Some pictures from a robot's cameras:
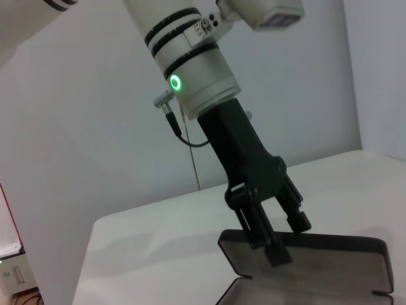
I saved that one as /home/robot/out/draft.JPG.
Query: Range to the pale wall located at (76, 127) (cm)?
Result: 75.0 cm.
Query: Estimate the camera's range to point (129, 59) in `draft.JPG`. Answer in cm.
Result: 72.9 cm.
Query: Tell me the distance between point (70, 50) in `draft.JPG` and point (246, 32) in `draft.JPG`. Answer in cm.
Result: 33.3 cm.
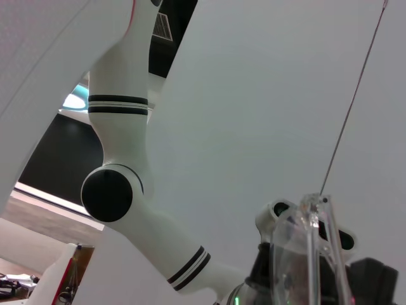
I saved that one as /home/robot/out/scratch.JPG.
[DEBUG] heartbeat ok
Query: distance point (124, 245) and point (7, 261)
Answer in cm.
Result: 302.3 cm.
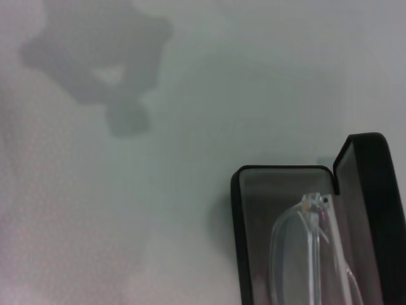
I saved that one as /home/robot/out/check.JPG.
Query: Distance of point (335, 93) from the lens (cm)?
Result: 29.1 cm.
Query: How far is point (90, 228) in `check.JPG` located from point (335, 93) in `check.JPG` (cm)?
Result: 19.8 cm.
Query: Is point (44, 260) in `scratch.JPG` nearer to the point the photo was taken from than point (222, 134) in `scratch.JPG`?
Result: No.
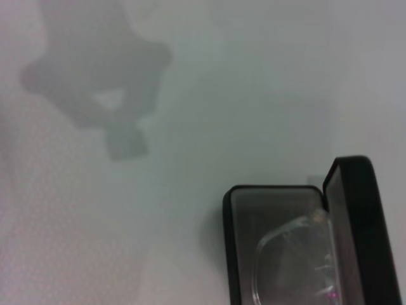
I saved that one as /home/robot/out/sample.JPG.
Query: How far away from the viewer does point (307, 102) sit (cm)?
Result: 30.0 cm.
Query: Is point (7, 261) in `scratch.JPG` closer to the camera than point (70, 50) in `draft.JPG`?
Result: No.
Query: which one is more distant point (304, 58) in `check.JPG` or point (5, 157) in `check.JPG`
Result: Point (304, 58) in `check.JPG`.
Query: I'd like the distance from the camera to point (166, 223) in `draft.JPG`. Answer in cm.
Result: 67.0 cm.
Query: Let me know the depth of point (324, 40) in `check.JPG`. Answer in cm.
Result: 30.7 cm.
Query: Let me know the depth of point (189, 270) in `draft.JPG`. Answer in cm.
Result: 51.1 cm.
